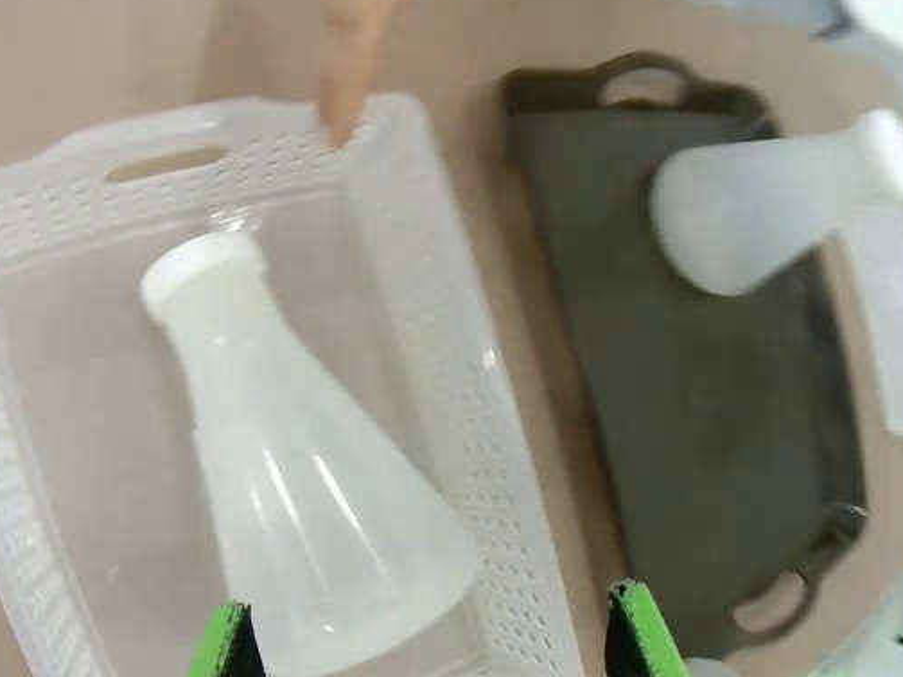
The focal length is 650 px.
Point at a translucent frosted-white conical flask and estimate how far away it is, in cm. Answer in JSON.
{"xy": [307, 525], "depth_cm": 23.5}
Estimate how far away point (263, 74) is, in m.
0.304
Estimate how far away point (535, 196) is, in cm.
34.5
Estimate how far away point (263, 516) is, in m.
0.235
